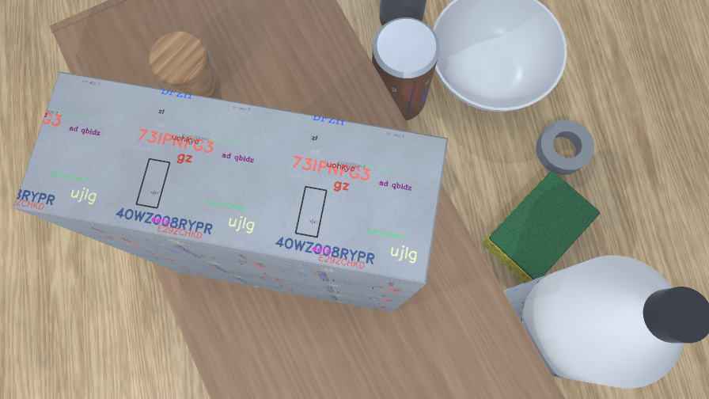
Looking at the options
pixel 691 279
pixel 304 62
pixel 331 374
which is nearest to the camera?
pixel 331 374

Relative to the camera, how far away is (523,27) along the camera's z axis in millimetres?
672

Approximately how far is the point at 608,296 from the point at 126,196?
0.937 feet

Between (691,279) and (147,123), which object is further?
(691,279)

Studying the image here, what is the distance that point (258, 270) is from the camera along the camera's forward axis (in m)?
0.290

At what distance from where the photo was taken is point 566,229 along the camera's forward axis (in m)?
0.595

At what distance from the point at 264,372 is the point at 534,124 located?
43.0 centimetres

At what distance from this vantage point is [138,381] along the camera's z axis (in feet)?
1.960

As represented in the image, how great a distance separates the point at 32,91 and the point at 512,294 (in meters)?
0.592

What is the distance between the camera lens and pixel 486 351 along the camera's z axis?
41.6cm

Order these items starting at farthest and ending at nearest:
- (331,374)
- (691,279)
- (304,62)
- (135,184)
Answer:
(691,279) > (304,62) > (331,374) > (135,184)

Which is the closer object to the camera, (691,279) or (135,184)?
(135,184)

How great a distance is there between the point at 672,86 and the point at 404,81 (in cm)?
34.9

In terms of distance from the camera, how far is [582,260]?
0.627 m

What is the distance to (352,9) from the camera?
0.704 meters

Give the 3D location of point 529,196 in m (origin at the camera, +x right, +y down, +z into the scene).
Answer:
(0.186, -0.003, 0.604)

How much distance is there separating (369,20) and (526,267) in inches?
13.76

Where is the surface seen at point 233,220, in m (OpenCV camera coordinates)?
(-0.047, 0.008, 0.221)

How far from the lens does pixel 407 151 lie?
0.747 ft

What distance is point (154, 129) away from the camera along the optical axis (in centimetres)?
23.0

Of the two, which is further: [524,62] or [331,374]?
[524,62]

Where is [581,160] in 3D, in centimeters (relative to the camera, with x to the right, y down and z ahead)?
(25.3, -4.4, 63.5)

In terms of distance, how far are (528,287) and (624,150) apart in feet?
0.904
